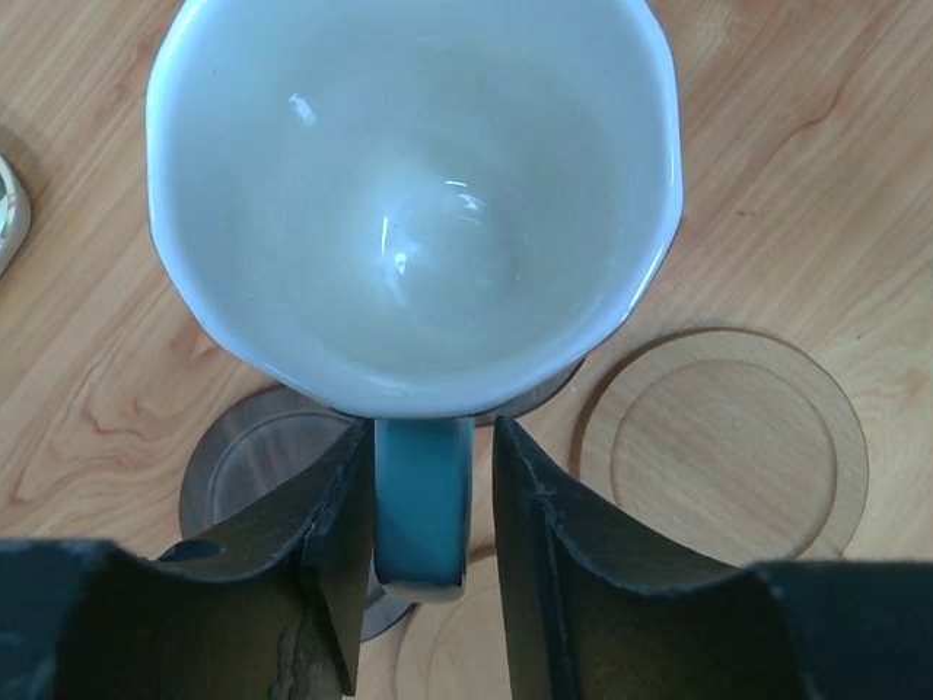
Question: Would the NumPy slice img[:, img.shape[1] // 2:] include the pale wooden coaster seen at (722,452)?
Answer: yes

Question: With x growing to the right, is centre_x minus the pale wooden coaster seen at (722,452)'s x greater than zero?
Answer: no

